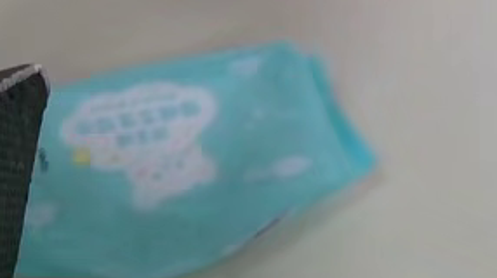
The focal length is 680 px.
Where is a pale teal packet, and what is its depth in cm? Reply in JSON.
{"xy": [176, 158], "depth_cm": 16.3}
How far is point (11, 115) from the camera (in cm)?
8.7
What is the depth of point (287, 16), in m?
0.21
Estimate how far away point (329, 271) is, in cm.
16.6
